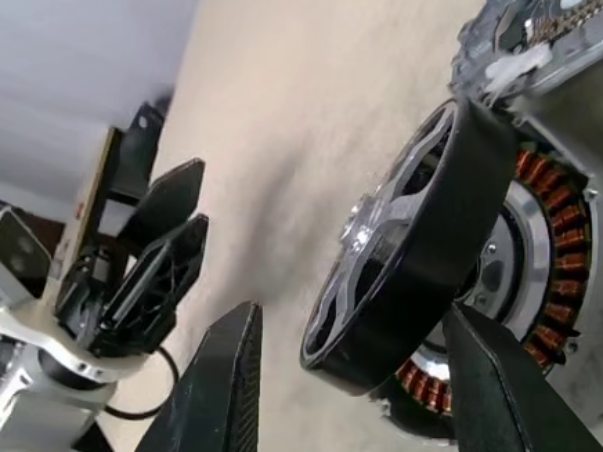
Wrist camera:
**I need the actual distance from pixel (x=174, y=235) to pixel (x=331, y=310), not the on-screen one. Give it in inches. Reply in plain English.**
From pixel (x=174, y=235) to pixel (x=331, y=310) it is 6.0 in.

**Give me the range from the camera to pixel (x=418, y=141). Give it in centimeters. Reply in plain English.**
Pixel (x=418, y=141) is at a depth of 12.7 cm.

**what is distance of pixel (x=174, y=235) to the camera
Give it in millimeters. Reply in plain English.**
Along the camera's viewing axis, pixel (x=174, y=235) is 256 mm out.

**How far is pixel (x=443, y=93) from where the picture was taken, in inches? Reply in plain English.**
In this image, the depth of pixel (x=443, y=93) is roughly 9.0 in.

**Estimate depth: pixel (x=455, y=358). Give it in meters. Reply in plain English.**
From where the picture was taken, pixel (x=455, y=358) is about 0.091 m away.

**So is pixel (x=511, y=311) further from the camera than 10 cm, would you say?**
Yep

